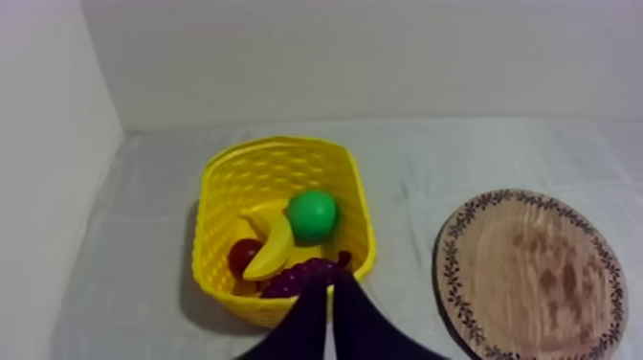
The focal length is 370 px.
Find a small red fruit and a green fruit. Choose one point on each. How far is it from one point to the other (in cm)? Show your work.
Small red fruit: at (241, 255), depth ≈ 42.6 cm
Green fruit: at (312, 214), depth ≈ 44.8 cm
Gap in the image plane ≈ 9.6 cm
Depth gap = 44.8 - 42.6 = 2.2 cm
Distance = sqrt(gap in the image plane^2 + depth gap^2) = sqrt(9.6^2 + 2.2^2) = 9.8 cm
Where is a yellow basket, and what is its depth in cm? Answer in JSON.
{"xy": [215, 258], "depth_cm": 40.2}
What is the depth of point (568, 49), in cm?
57.3
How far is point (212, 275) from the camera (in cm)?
38.3
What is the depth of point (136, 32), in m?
0.509
